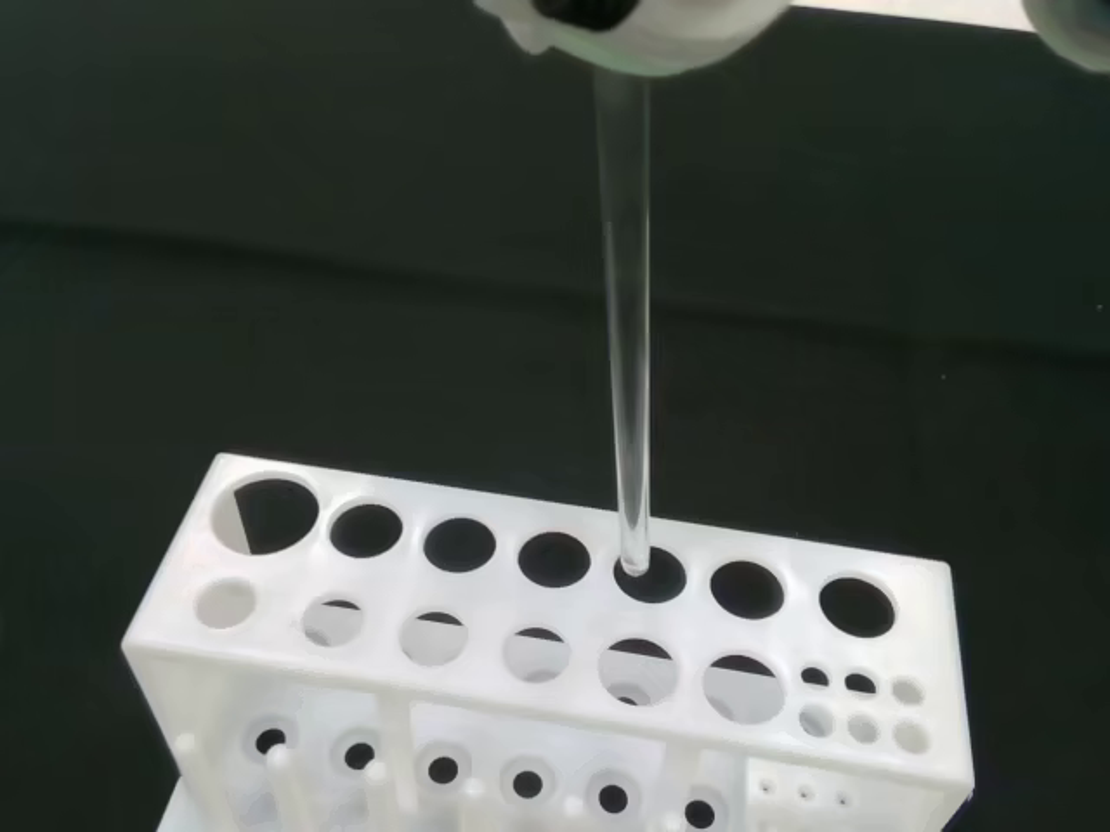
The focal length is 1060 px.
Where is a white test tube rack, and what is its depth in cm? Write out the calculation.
Location: (522, 692)
Opposite edges: (124, 643), (958, 643)
Apparent span = 958 - 124 = 834 px
Physical span ≈ 22.9 cm
Depth = focal length × physical span / apparent span = 1060 × 22.9 / 834 = 29.1 cm
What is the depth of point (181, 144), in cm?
59.7
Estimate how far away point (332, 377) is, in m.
0.479
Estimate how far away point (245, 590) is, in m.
0.304
